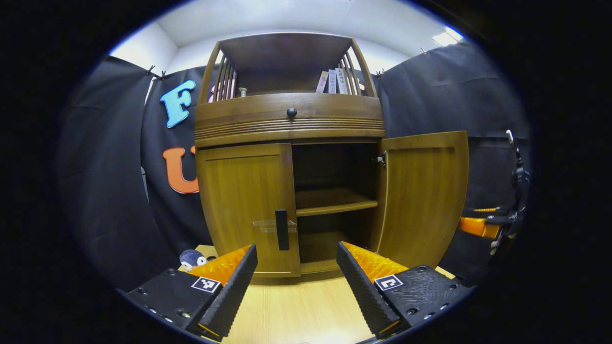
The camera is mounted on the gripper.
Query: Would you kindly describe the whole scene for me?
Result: A wooden cabinet stands in front of dark curtains, with its right door open and its left door closed. Large decorative letters hang on the left, and two gripper fingers reach in from the bottom of this round, wide-angle view.
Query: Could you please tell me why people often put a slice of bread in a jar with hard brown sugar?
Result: The sugar takes up moisture from the bread, which helps it become soft again.
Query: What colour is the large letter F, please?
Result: The letter F is light blue.
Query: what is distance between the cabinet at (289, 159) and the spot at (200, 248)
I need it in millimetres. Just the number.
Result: 830
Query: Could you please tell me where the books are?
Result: The books are standing on the open shelf at the top of the wooden cabinet, toward the right side.
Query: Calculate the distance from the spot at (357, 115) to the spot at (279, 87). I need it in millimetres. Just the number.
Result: 525
